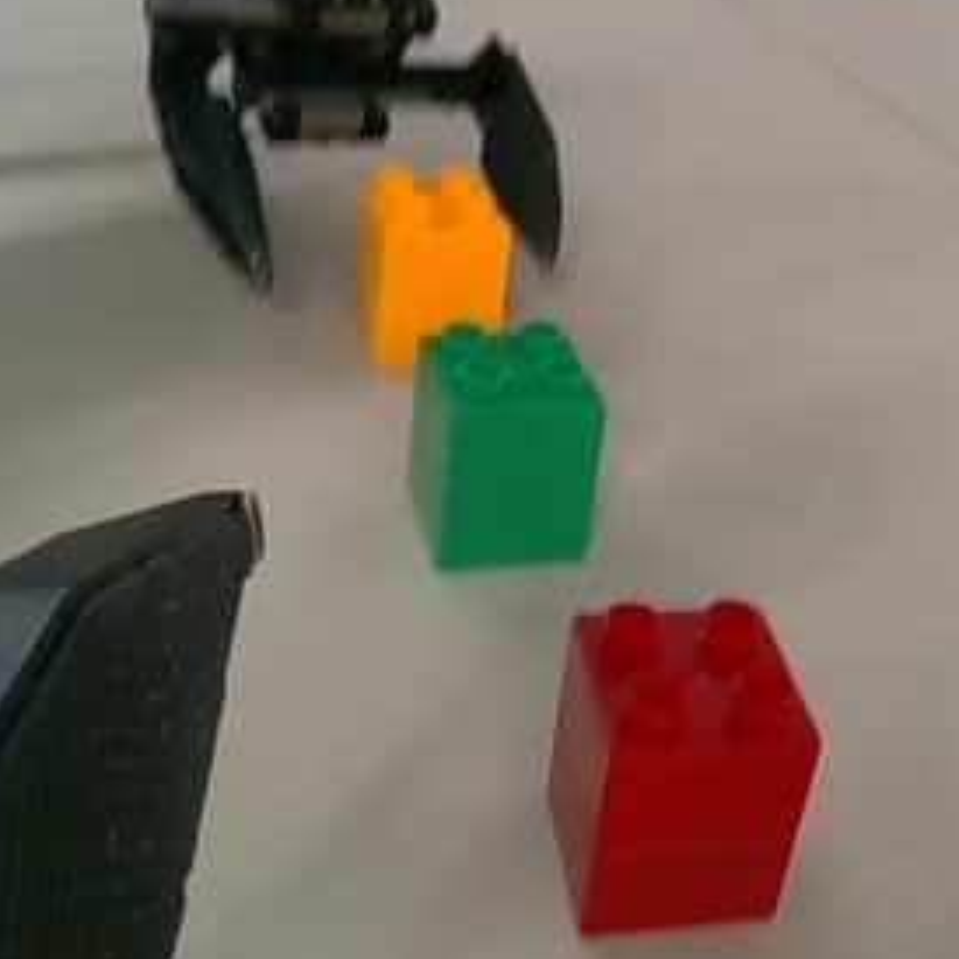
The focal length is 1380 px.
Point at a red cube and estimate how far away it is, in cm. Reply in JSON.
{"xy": [684, 754], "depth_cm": 19.2}
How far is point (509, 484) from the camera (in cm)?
27.3
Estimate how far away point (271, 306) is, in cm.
36.2
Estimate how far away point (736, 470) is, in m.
0.330
